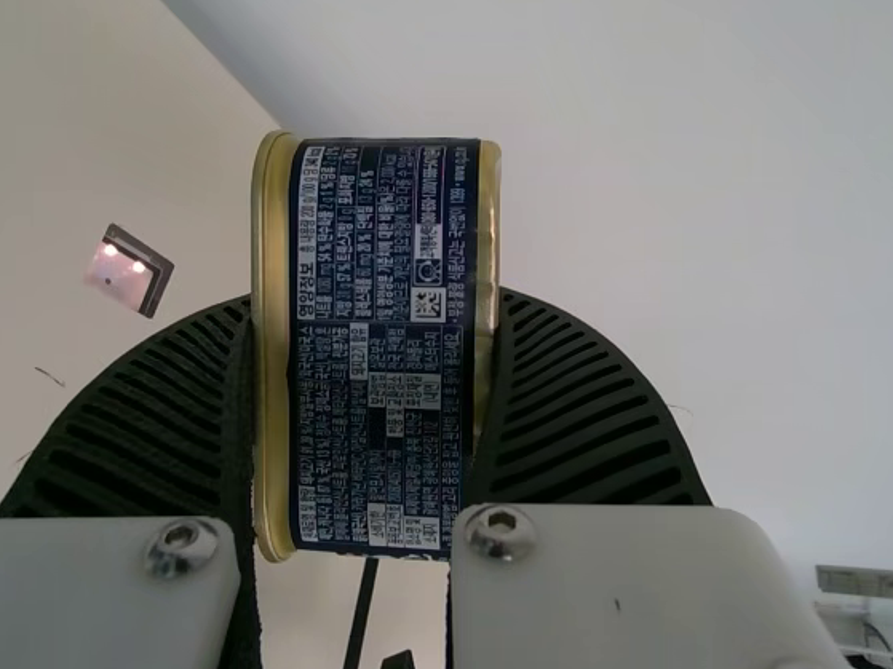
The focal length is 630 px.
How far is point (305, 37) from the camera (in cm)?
57.8
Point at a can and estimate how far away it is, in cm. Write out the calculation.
Pixel: (377, 230)
Edges: (368, 555), (377, 140)
Size in the image = sqrt((377 - 368)**2 + (555 - 140)**2) = 415 px
Real size ~ 7.9 cm
Depth = focal length * real size / size in the image = 630 * 7.9 / 415 = 12.0 cm
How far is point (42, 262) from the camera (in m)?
0.429
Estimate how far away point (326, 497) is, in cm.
11.9
